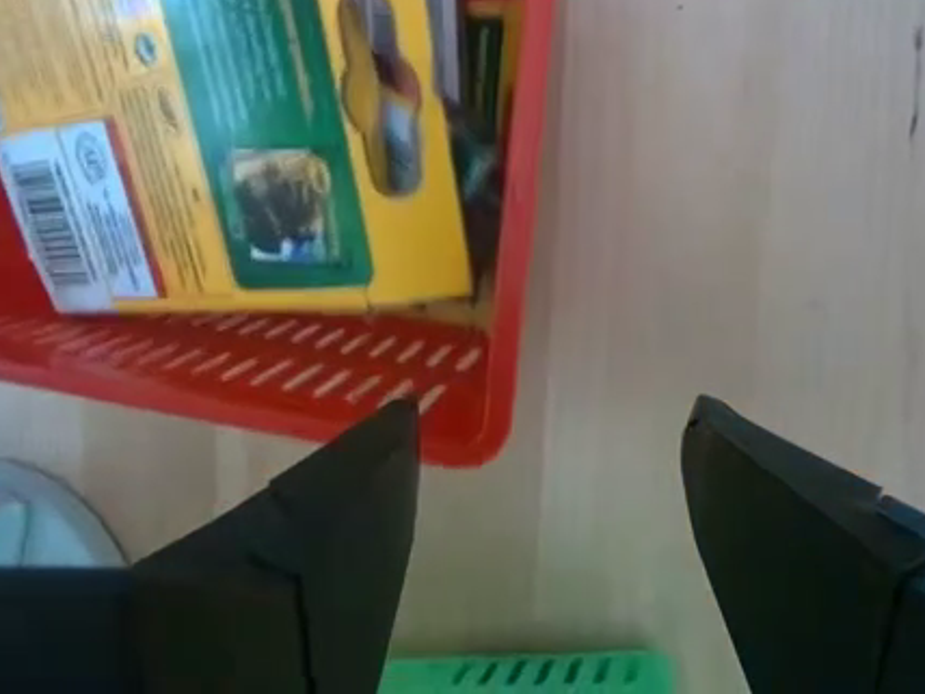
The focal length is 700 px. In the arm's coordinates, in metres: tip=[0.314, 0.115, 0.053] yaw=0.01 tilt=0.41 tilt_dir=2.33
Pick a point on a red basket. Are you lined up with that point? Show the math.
Red basket: at (277, 372)
Spot straight below the gripper: (601, 377)
Gap right in the image ≈ -0.061 m
Gap up in the image ≈ 0.005 m
Image right, in the arm's axes = (cos(yaw), sin(yaw)) = (cos(0.01), sin(0.01)) = (1.000, 0.010)
Image up, in the arm's axes = (-sin(yaw), cos(yaw)) = (-0.010, 1.000)
Move = gap right × image right + gap up × image up = -0.061 × (1.000, 0.010) + 0.005 × (-0.010, 1.000) = (-0.061, 0.004) m
Goal = tip + move = (0.314, 0.115) + (-0.061, 0.004) = (0.253, 0.119) m
Distance to move = √((-0.061)² + 0.004²) = 0.061 m
Lined up (within 0.02 m)? 0.061 ≥ 0.02, so no
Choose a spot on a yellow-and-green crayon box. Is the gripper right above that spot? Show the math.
Yellow-and-green crayon box: at (197, 59)
Spot straight below the gripper: (601, 377)
Gap right in the image ≈ -0.062 m
Gap up in the image ≈ 0.064 m
Image right, in the arm's axes = (cos(yaw), sin(yaw)) = (cos(0.01), sin(0.01)) = (1.000, 0.010)
Image up, in the arm's axes = (-sin(yaw), cos(yaw)) = (-0.010, 1.000)
Move = gap right × image right + gap up × image up = -0.062 × (1.000, 0.010) + 0.064 × (-0.010, 1.000) = (-0.063, 0.063) m
Goal = tip + move = (0.314, 0.115) + (-0.063, 0.063) = (0.251, 0.178) m
Distance to move = √((-0.063)² + 0.063²) = 0.089 m
Lined up (within 0.02 m)? 0.089 ≥ 0.02, so no
